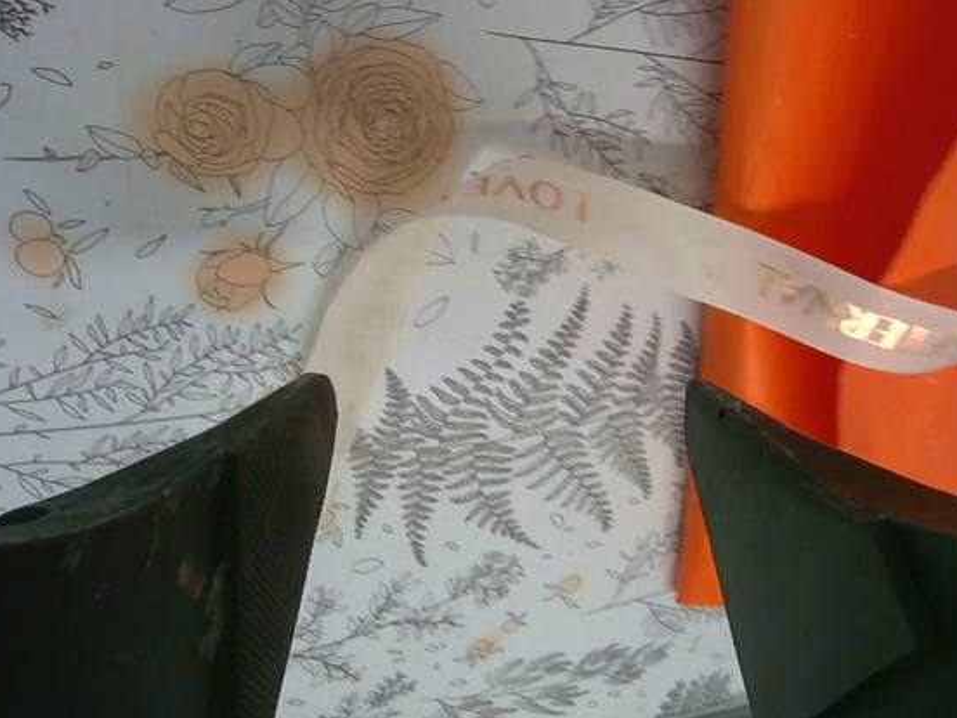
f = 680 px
distance camera the bright orange paper wrap near x=883, y=0
Report lengths in inches. 7 in
how far sideways is the bright orange paper wrap near x=883, y=0 from the tool tip
Report lengths in inches. Right: 4 in
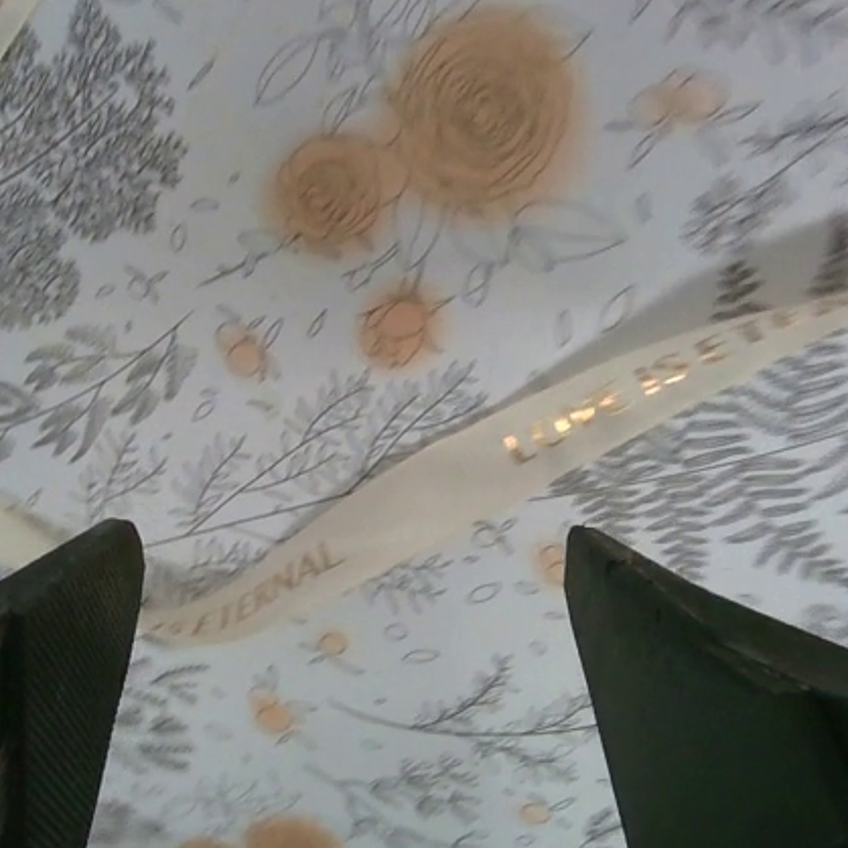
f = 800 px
distance camera the cream fabric ribbon near x=475, y=473
Report lengths in inches. 9 in
